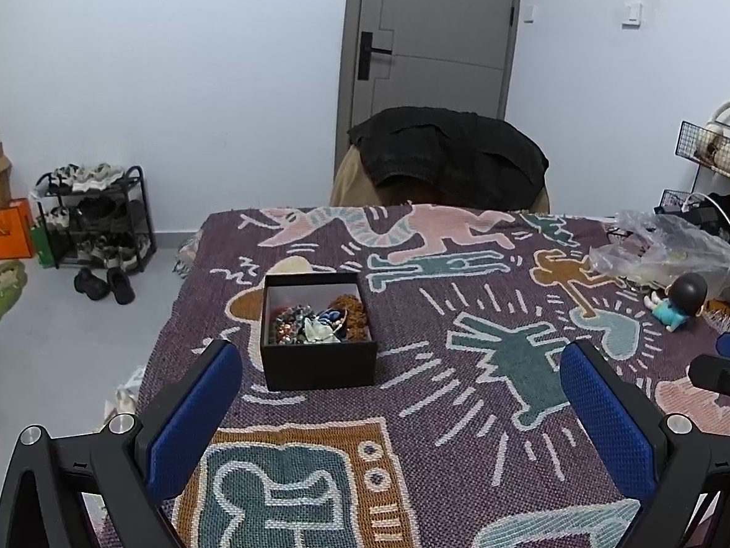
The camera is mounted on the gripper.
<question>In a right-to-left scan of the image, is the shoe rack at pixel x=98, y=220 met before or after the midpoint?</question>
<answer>after</answer>
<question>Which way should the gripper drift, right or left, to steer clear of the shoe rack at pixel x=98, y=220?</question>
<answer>right</answer>
